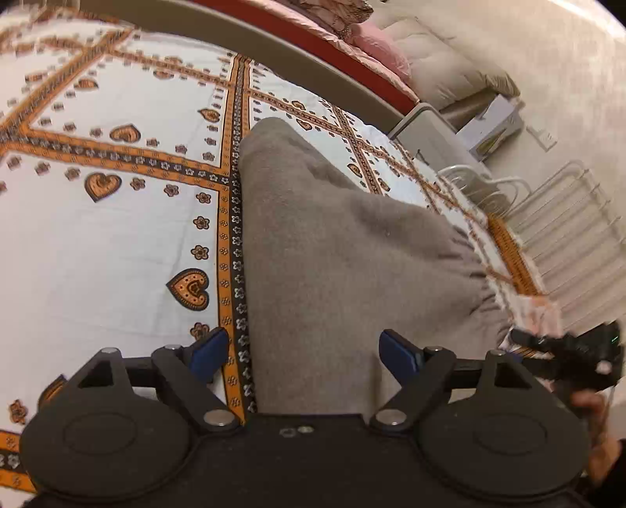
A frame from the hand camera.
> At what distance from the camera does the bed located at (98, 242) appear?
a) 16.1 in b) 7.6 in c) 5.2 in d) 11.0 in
c
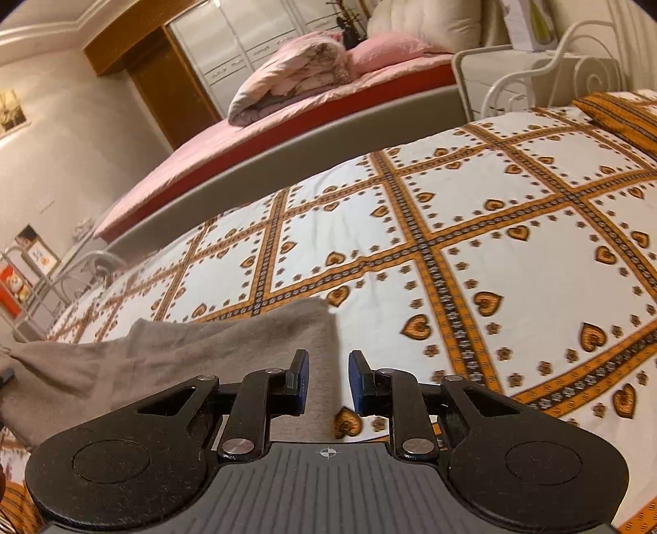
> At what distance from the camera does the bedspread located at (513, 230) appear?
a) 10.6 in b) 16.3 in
a
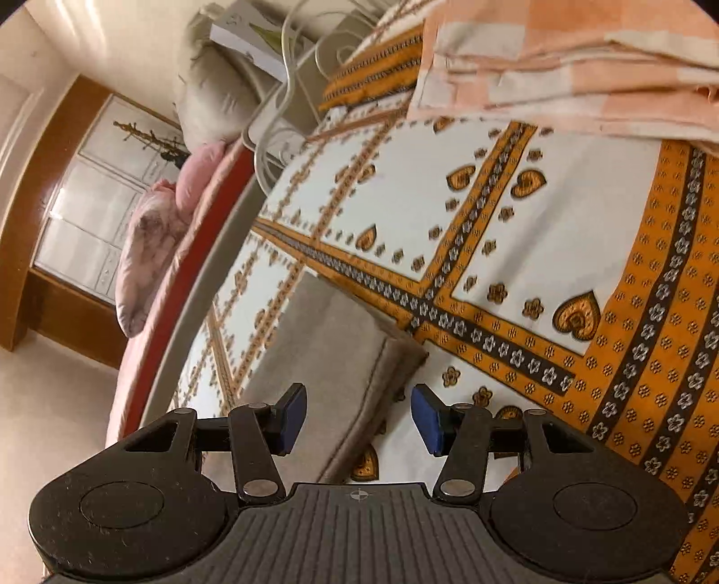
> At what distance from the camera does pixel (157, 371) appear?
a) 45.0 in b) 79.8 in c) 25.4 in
a
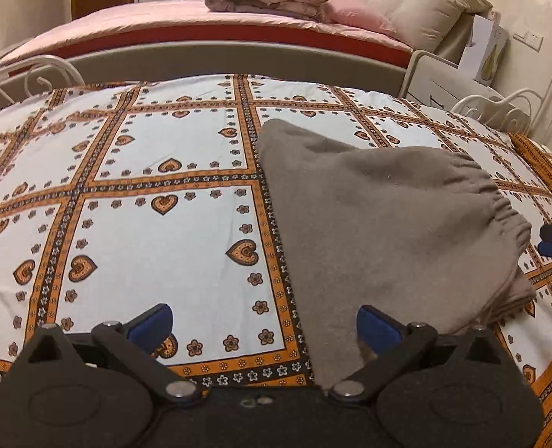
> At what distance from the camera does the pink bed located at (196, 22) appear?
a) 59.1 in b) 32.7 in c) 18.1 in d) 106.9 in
b
